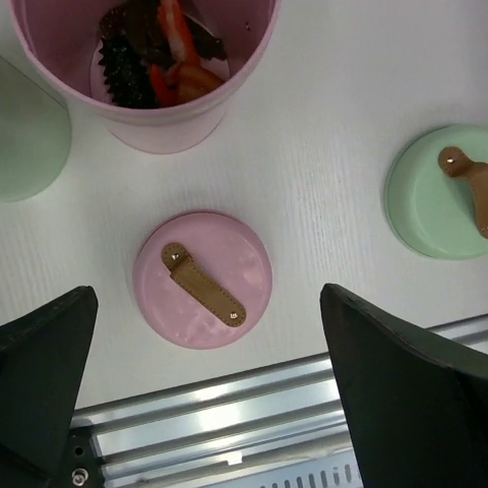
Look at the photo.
Q1. Compute the distance between the fingertips and the pale green round container near (3, 149). Tell me briefly.
A1. The gap is 13 cm.

Q2. Are my finger tips less than 8 cm off from the pink container near (58, 29)? (Y/N)
A2. N

